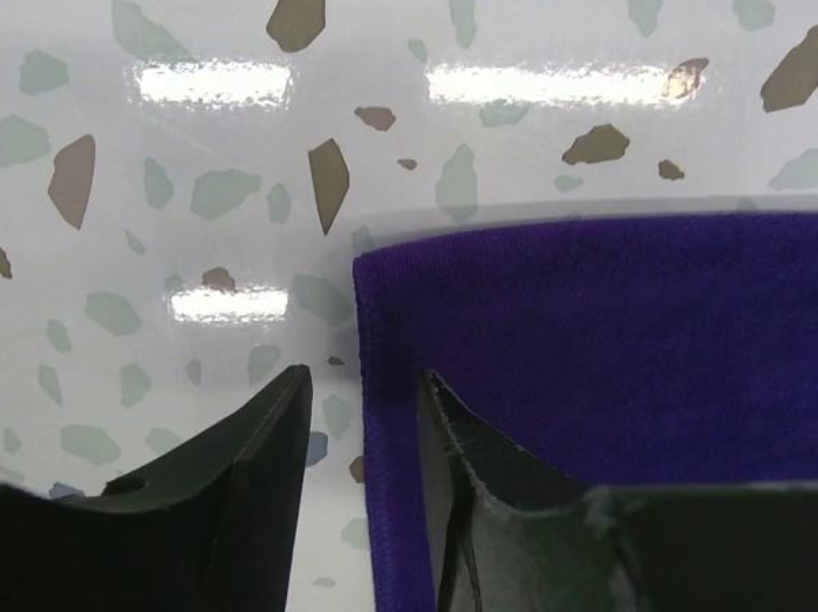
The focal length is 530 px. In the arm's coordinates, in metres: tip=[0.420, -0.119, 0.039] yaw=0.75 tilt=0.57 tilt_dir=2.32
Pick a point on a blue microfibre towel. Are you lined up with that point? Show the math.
Blue microfibre towel: at (641, 350)
Where the gripper would land: (364, 351)
Gap right in the picture ≈ 0.088 m
Gap up in the picture ≈ 0.000 m
Picture right, in the arm's axes = (cos(yaw), sin(yaw)) = (cos(0.75), sin(0.75)) = (0.732, 0.682)
Picture up, in the arm's axes = (-sin(yaw), cos(yaw)) = (-0.682, 0.732)
Move = gap right × picture right + gap up × picture up = 0.088 × (0.732, 0.682) + 0.000 × (-0.682, 0.732) = (0.064, 0.060) m
Goal = tip + move = (0.420, -0.119) + (0.064, 0.060) = (0.484, -0.059) m
Distance to move = √(0.064² + 0.060²) = 0.088 m
Lined up (within 0.02 m)? 0.088 ≥ 0.02, so no
